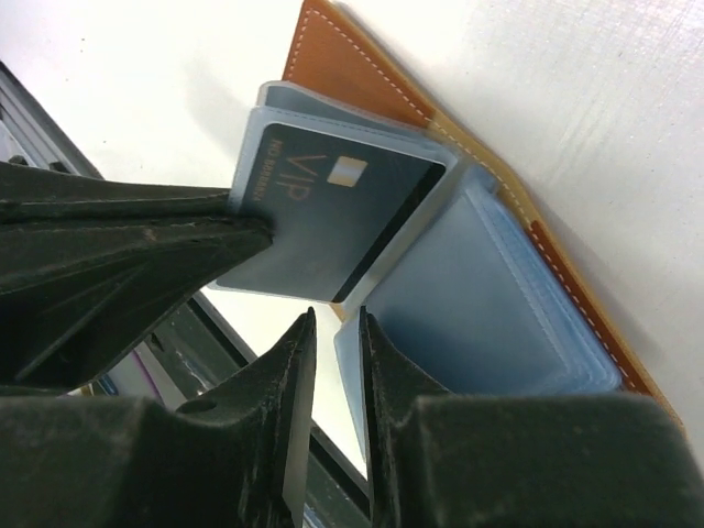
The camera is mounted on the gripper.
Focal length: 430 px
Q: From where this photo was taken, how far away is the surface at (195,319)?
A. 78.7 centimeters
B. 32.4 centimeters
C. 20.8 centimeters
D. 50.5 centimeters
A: B. 32.4 centimeters
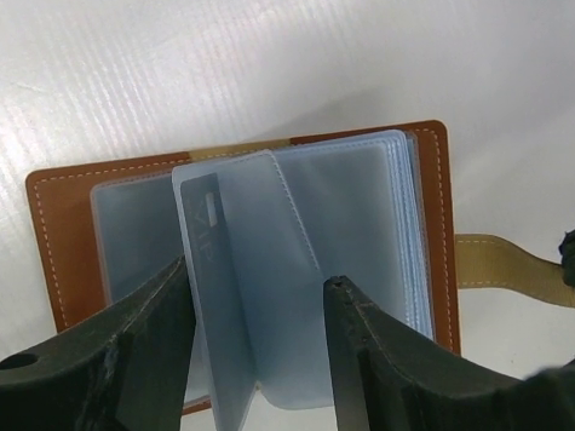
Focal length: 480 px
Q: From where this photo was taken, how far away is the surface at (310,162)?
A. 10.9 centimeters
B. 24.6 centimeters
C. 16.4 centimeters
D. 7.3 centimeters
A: C. 16.4 centimeters
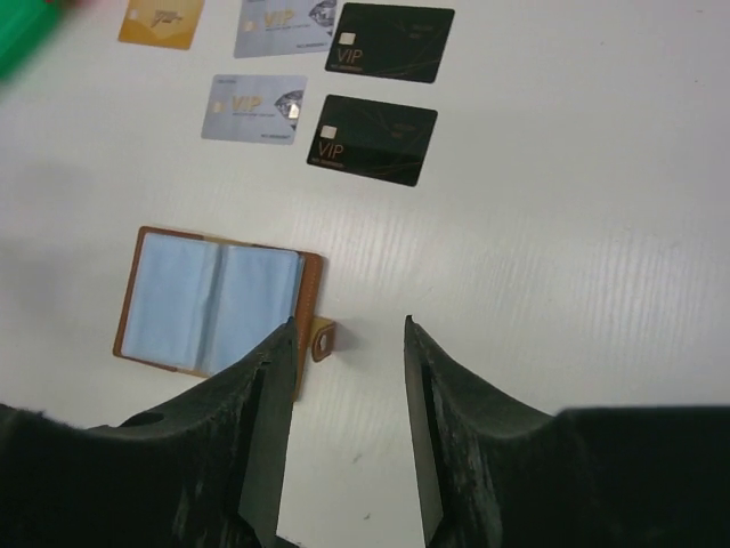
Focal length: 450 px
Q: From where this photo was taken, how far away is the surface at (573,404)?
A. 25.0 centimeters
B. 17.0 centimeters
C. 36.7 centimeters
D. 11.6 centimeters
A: A. 25.0 centimeters
